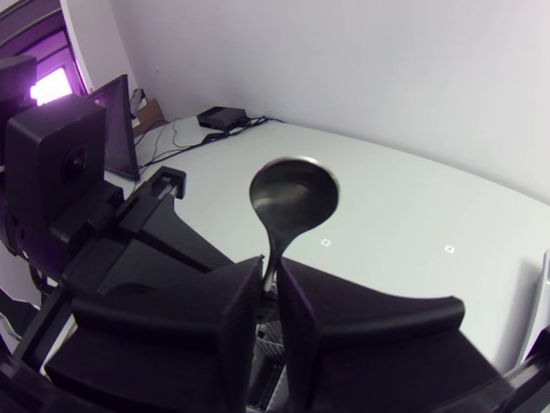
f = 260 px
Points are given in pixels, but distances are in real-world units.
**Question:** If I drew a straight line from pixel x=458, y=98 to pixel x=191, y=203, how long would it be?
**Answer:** Roughly 72.3 centimetres in a straight line.

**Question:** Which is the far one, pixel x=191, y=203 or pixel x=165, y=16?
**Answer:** Probably pixel x=165, y=16.

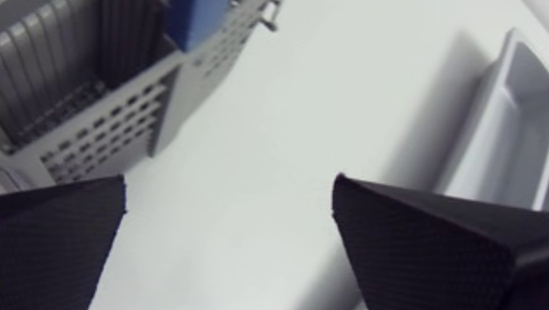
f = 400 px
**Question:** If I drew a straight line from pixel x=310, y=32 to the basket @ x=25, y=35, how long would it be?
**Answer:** Roughly 21.4 centimetres in a straight line.

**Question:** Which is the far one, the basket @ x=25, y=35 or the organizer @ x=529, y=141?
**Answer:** Probably the organizer.

